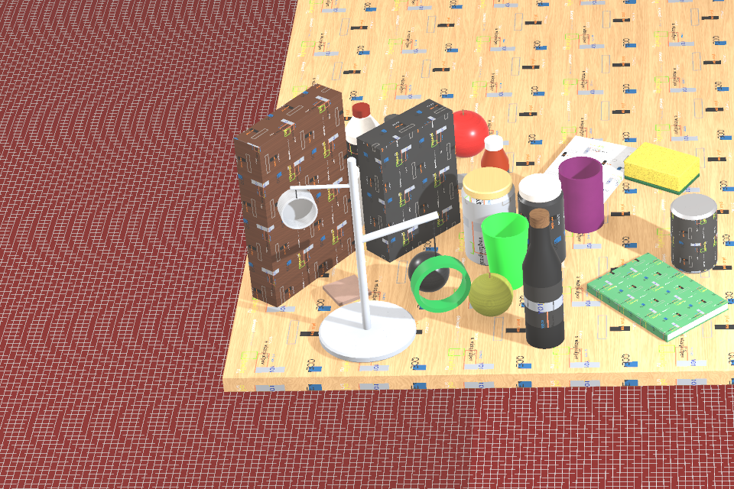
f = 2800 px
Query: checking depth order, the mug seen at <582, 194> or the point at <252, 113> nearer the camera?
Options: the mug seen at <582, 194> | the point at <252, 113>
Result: the mug seen at <582, 194>
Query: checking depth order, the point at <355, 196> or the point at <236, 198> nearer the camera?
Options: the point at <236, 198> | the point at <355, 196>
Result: the point at <355, 196>
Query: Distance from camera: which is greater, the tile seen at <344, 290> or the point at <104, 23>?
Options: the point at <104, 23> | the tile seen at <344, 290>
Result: the point at <104, 23>
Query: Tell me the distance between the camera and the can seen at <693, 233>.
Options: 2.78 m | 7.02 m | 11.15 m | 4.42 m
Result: 4.42 m
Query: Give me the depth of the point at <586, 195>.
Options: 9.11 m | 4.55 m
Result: 4.55 m
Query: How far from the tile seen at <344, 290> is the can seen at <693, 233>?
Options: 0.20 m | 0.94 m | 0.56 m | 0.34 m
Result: 0.56 m
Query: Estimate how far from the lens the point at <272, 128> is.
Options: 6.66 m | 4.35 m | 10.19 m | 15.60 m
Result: 4.35 m
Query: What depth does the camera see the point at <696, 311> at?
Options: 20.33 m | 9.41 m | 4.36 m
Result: 4.36 m
